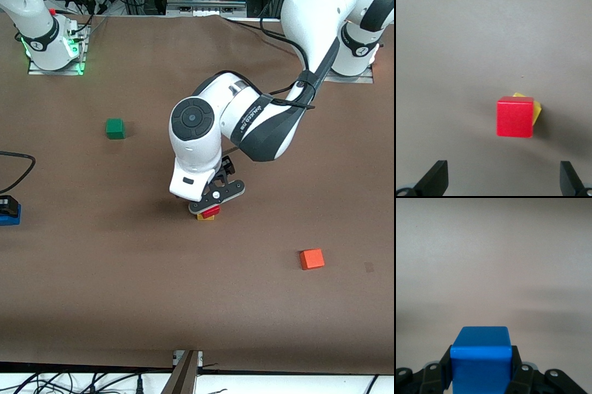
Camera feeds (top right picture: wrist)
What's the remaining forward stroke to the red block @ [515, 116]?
That'd be 8.7 cm.
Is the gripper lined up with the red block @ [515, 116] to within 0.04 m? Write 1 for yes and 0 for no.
1
